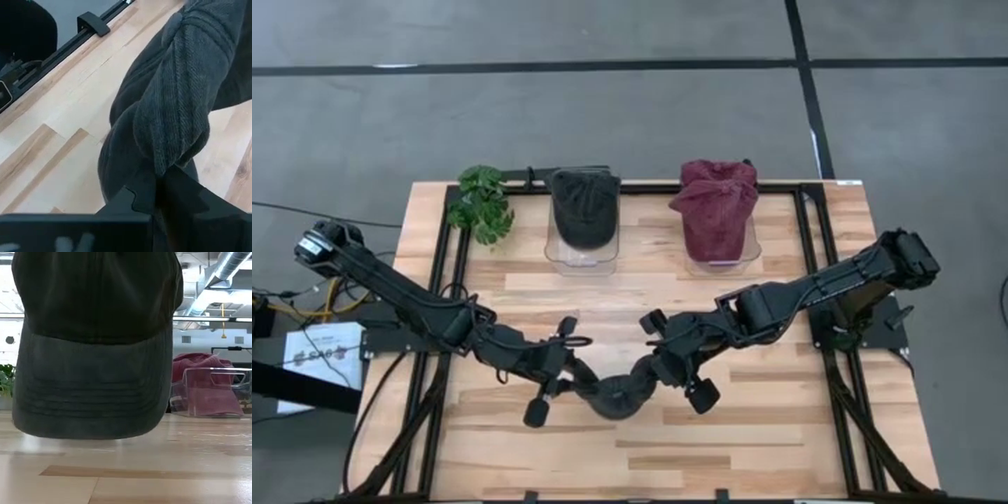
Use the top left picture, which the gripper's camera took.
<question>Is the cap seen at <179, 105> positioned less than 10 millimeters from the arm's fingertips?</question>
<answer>No</answer>
